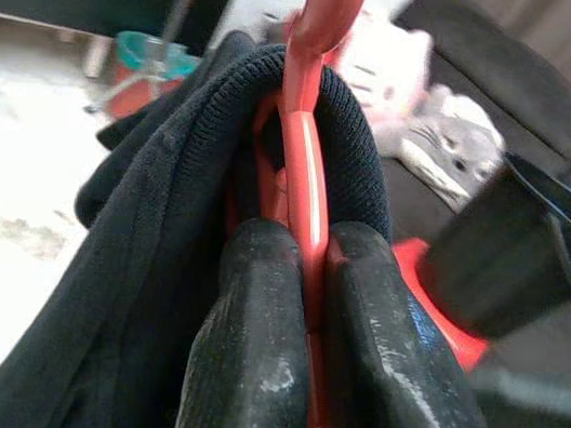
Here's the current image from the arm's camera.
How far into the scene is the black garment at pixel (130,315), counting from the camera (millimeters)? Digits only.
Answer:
120
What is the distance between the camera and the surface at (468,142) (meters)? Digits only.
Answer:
1.280
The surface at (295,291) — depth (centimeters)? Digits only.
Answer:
6.9
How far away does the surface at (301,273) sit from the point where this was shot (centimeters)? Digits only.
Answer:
8.1
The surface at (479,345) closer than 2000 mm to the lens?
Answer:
yep
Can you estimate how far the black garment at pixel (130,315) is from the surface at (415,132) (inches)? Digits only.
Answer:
50.9
